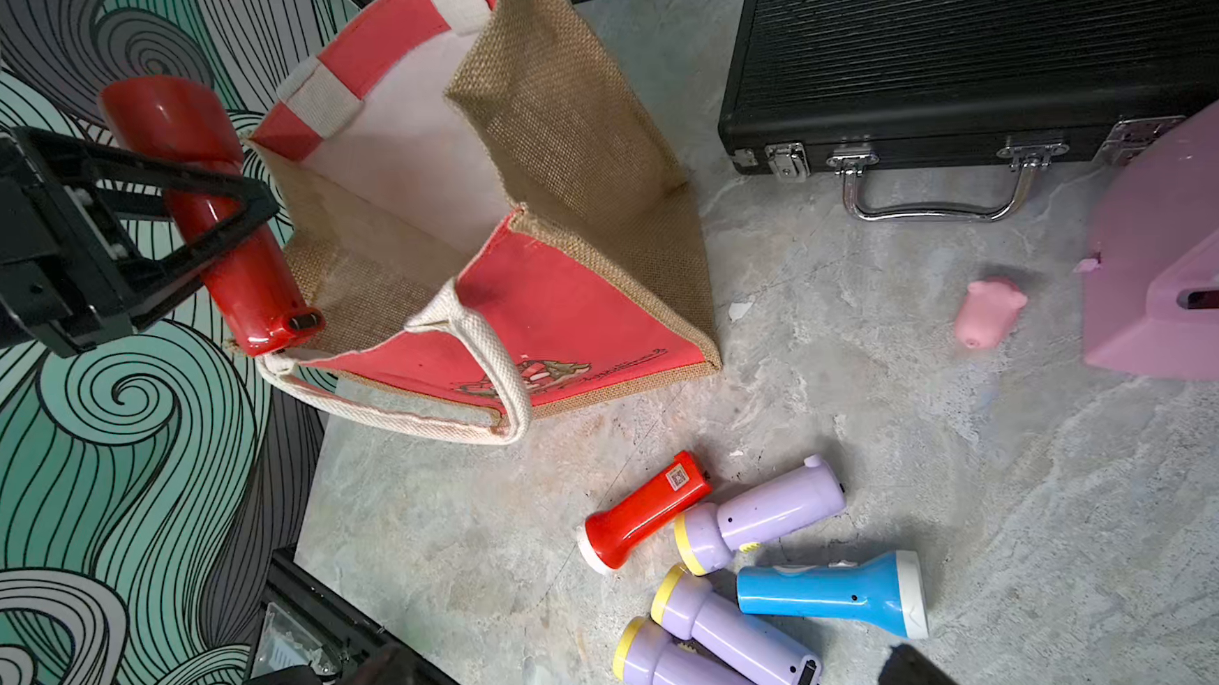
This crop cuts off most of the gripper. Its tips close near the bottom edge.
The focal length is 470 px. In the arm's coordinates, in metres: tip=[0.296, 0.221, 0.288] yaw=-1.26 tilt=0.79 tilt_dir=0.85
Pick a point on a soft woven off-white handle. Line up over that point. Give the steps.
Soft woven off-white handle: pixel (444, 315)
Where the gripper would land: (817, 553)
Gap right in the picture ≈ -0.133 m
Gap up in the picture ≈ 0.113 m
Picture right, in the arm's axes = (cos(yaw), sin(yaw)) = (cos(-1.26), sin(-1.26)) = (0.306, -0.952)
Picture up, in the arm's axes = (-sin(yaw), cos(yaw)) = (0.952, 0.306)
Move = gap right × picture right + gap up × picture up = -0.133 × (0.306, -0.952) + 0.113 × (0.952, 0.306) = (0.067, 0.161) m
Target = tip + move = (0.296, 0.221) + (0.067, 0.161) = (0.363, 0.382) m
Length of the move = √(0.067² + 0.161²) = 0.174 m
Lined up before moving (within 0.02 m)? 0.174 ≥ 0.02, so no
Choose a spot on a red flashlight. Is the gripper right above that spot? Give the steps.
Red flashlight: pixel (617, 527)
Where the gripper would land: (817, 553)
Gap right in the picture ≈ -0.149 m
Gap up in the picture ≈ 0.014 m
Picture right, in the arm's axes = (cos(yaw), sin(yaw)) = (cos(-1.26), sin(-1.26)) = (0.306, -0.952)
Picture up, in the arm's axes = (-sin(yaw), cos(yaw)) = (0.952, 0.306)
Move = gap right × picture right + gap up × picture up = -0.149 × (0.306, -0.952) + 0.014 × (0.952, 0.306) = (-0.032, 0.146) m
Target = tip + move = (0.296, 0.221) + (-0.032, 0.146) = (0.264, 0.367) m
Length of the move = √((-0.032)² + 0.146²) = 0.149 m
Lined up (within 0.02 m)? 0.149 ≥ 0.02, so no
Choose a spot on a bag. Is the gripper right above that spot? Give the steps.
Bag: pixel (570, 303)
Where the gripper would land: (817, 553)
Gap right in the picture ≈ -0.106 m
Gap up in the picture ≈ 0.137 m
Picture right, in the arm's axes = (cos(yaw), sin(yaw)) = (cos(-1.26), sin(-1.26)) = (0.306, -0.952)
Picture up, in the arm's axes = (-sin(yaw), cos(yaw)) = (0.952, 0.306)
Move = gap right × picture right + gap up × picture up = -0.106 × (0.306, -0.952) + 0.137 × (0.952, 0.306) = (0.098, 0.143) m
Target = tip + move = (0.296, 0.221) + (0.098, 0.143) = (0.394, 0.364) m
Length of the move = √(0.098² + 0.143²) = 0.173 m
Lined up (within 0.02 m)? 0.173 ≥ 0.02, so no
